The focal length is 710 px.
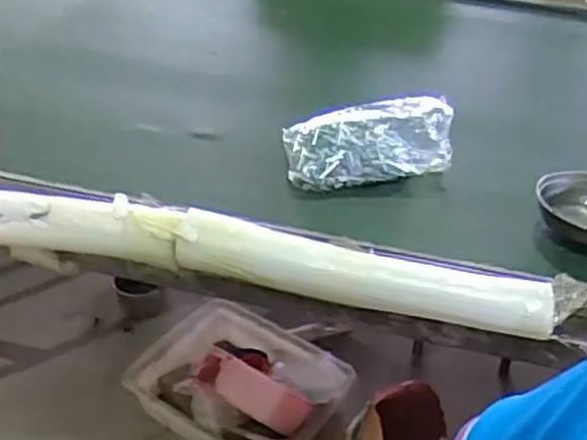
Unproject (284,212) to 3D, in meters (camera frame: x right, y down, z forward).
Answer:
(-0.014, -0.011, 1.107)

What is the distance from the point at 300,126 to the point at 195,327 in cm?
89.3

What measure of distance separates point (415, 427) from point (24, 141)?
3.000 ft

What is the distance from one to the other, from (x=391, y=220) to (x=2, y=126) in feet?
2.05

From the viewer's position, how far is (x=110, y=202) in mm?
1011

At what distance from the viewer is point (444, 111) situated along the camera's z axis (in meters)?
1.16

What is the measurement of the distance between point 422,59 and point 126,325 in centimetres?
122.2

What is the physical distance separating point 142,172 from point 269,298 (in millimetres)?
333

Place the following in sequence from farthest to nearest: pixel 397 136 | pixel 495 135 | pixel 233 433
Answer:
1. pixel 233 433
2. pixel 495 135
3. pixel 397 136

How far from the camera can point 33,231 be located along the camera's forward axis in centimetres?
99.8

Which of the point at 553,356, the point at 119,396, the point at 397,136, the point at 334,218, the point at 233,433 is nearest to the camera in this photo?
the point at 553,356

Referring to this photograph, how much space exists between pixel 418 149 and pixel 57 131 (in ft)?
1.93

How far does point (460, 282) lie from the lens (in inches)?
34.71

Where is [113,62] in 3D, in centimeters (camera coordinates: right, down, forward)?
(-34.0, -29.7, 137.0)

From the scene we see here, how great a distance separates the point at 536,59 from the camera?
151.6 cm

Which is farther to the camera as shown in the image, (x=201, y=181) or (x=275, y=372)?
(x=275, y=372)

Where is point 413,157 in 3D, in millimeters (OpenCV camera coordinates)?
(197, -103, 1155)

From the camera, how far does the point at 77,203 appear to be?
98.4 cm

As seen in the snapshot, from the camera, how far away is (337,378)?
1.80 meters

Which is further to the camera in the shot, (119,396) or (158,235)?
(119,396)

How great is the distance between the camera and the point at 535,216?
3.687 ft

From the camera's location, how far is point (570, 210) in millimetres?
1073

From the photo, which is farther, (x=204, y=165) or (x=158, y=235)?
(x=204, y=165)
